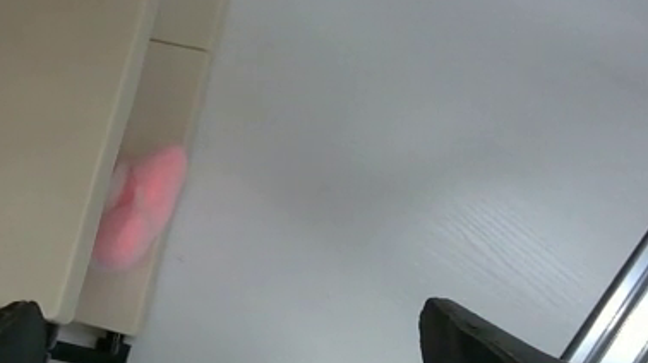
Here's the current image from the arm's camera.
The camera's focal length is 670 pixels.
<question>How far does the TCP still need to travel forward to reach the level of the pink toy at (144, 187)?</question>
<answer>~237 mm</answer>
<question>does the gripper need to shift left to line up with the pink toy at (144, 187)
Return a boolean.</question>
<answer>true</answer>
